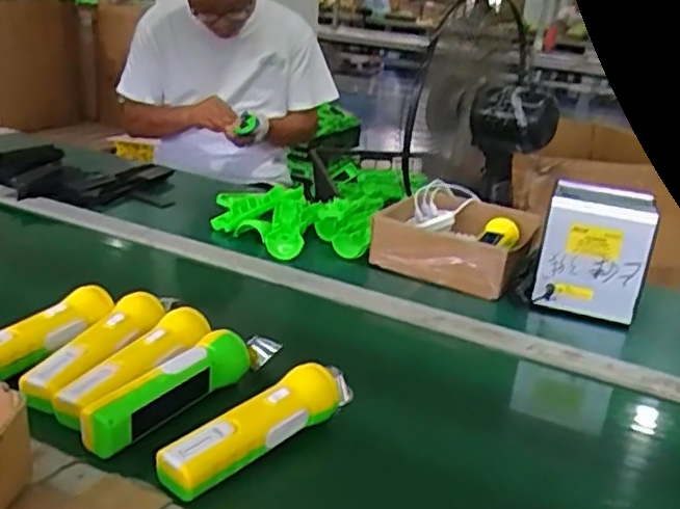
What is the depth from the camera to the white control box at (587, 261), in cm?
92.4
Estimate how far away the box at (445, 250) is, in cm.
104.0
